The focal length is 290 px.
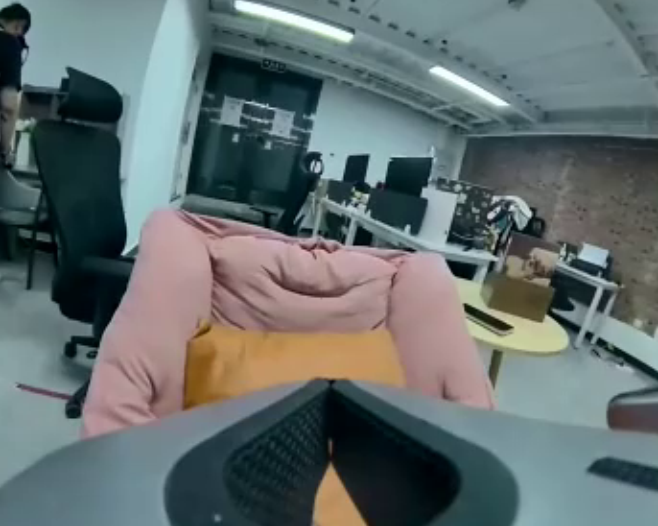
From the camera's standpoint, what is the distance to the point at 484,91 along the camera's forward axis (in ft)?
9.396

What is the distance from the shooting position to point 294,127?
13.649 ft

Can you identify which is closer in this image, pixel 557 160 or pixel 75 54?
pixel 75 54

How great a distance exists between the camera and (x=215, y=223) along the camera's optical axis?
50.4cm

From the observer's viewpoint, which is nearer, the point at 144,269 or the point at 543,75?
the point at 144,269

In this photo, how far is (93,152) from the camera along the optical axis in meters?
0.839

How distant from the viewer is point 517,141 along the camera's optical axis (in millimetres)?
3959

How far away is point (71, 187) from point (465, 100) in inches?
192.04

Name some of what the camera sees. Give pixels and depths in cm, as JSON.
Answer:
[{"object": "pillow", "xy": [275, 361], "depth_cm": 40.7}]

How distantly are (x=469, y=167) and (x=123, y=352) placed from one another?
18.732 ft

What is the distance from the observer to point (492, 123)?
4.339m

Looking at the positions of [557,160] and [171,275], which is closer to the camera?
[171,275]

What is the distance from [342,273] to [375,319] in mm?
122

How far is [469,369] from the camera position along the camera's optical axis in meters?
0.493

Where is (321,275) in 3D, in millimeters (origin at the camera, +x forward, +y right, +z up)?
(529, -14, -23)

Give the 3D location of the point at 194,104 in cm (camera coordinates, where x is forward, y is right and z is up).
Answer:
(362.6, -196.2, 229.9)

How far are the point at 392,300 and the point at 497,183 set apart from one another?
187.01 inches

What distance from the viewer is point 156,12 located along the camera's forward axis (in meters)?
1.457
